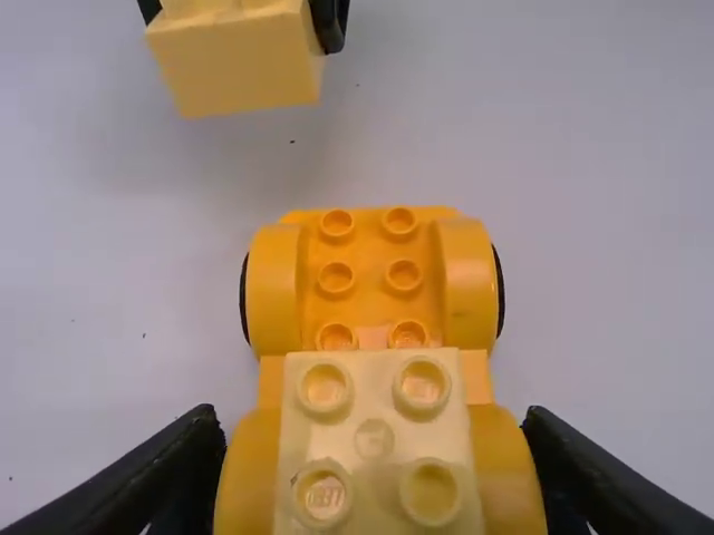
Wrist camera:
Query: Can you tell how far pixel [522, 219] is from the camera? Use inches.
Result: 5.5 inches
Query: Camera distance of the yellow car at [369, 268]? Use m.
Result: 0.104 meters
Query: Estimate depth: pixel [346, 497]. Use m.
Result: 0.064 meters
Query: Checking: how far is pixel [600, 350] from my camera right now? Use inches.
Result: 4.6 inches
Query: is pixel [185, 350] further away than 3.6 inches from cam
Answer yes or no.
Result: yes
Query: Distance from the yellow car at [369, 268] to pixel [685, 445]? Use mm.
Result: 88 millimeters
